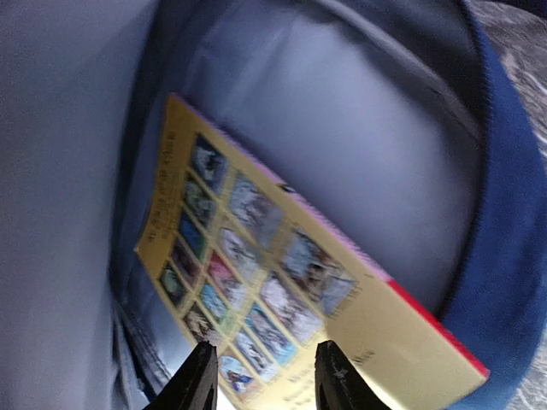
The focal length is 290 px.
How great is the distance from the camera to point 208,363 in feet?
0.274

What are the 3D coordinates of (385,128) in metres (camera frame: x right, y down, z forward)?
(0.058, -0.037, 0.131)

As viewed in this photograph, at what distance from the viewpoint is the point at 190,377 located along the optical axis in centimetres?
6.9

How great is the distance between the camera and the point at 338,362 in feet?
0.247

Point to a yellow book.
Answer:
[282,299]

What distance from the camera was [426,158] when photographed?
122 mm

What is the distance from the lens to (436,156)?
4.69 inches

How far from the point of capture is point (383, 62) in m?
0.125

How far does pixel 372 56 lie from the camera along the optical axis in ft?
0.420

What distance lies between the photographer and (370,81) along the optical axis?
0.429 feet

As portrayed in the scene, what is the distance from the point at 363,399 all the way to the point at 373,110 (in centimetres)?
12.3

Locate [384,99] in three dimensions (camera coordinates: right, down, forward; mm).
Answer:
(58, -52, 129)
